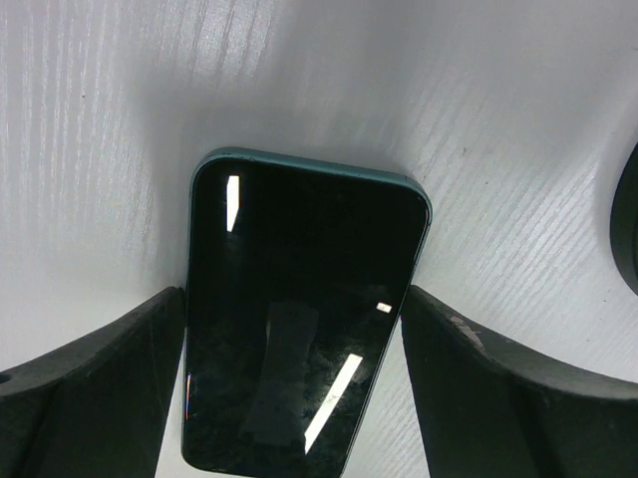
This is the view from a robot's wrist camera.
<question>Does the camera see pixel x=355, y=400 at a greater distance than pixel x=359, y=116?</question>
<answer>yes</answer>
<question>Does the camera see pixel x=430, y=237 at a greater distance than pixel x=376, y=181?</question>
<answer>yes</answer>
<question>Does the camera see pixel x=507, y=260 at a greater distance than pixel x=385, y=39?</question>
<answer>yes</answer>
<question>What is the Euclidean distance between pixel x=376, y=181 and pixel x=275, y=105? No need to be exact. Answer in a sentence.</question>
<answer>My estimate is 4 centimetres.</answer>
